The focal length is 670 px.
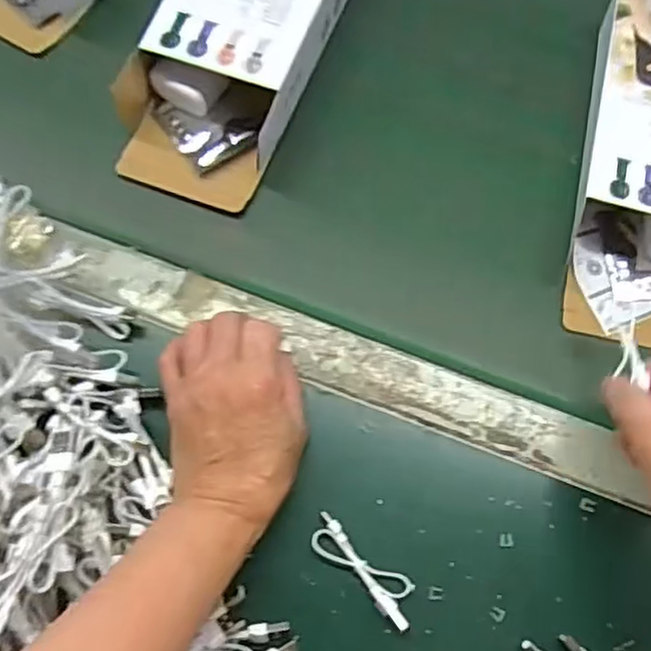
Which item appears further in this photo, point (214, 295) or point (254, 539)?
point (214, 295)

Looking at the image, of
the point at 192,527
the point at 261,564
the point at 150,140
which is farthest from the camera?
the point at 150,140

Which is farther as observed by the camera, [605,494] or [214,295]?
[214,295]

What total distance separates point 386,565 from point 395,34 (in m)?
0.39

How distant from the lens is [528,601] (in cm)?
37.1

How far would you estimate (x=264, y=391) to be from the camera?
375mm

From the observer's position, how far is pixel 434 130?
1.670 ft

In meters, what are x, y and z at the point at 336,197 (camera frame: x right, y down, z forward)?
(0.010, -0.089, 0.496)

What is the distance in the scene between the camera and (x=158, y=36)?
47.5 cm

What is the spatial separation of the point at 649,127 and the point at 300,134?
0.24 meters

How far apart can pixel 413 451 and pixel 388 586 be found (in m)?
0.08

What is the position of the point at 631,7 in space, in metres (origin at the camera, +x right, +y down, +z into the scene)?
(0.214, -0.219, 0.477)

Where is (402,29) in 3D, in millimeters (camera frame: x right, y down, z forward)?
(60, -218, 529)

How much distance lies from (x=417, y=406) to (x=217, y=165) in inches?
8.53

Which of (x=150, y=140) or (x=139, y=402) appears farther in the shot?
(x=150, y=140)

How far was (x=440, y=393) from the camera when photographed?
425 mm

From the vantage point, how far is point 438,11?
1.755ft

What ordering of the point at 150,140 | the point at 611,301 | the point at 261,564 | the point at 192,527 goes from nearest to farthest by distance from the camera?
1. the point at 192,527
2. the point at 261,564
3. the point at 611,301
4. the point at 150,140

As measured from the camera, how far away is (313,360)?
17.22 inches

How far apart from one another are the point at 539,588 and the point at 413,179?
0.30 meters

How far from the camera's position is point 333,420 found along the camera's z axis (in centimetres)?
40.8

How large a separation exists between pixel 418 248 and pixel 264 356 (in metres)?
0.17

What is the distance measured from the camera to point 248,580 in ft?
1.23
